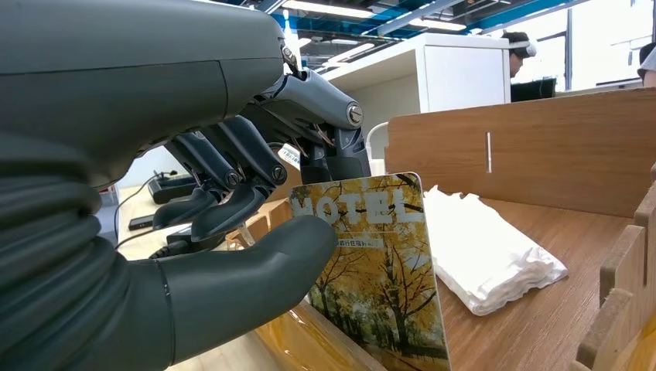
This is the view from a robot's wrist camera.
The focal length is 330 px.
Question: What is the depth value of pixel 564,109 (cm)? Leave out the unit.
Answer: 17.5

